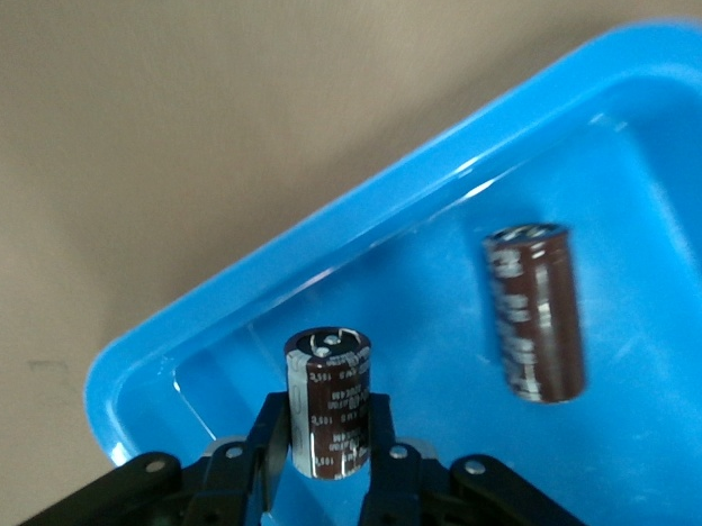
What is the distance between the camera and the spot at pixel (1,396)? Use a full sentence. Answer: From where the picture was taken, the spot at pixel (1,396) is about 214 mm away.
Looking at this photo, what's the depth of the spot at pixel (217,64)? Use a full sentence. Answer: The spot at pixel (217,64) appears at a camera distance of 167 mm.
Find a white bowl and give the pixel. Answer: I can't answer that: there isn't a white bowl in the photo.
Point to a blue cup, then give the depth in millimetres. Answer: I don't see a blue cup.
